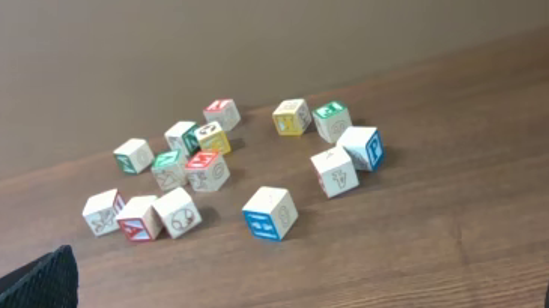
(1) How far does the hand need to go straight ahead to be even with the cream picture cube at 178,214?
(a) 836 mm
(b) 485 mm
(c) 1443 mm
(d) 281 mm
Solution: d
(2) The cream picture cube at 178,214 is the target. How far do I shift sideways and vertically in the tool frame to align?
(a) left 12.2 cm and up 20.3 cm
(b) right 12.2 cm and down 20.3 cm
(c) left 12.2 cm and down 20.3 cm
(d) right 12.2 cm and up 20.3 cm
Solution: c
